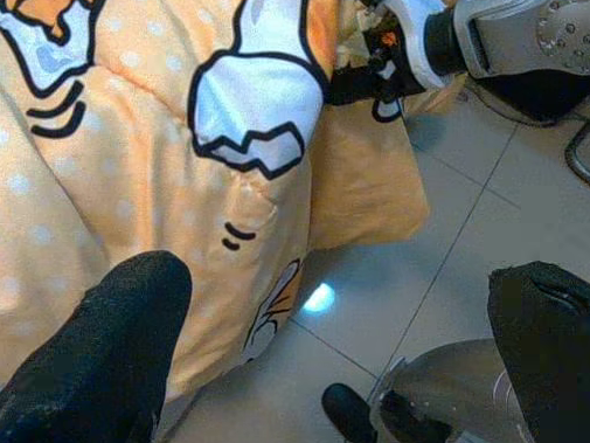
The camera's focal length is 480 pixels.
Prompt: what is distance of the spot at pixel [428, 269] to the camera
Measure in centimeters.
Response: About 95.5 cm from the camera.

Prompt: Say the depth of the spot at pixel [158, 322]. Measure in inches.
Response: About 3.2 in.

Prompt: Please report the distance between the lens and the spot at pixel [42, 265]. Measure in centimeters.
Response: 25.5 cm or so.

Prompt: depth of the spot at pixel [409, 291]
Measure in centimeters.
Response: About 92.7 cm from the camera.

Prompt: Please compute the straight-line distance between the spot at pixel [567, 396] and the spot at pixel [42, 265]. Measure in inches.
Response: Approximately 10.0 in.

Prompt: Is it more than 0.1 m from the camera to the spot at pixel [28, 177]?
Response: Yep.

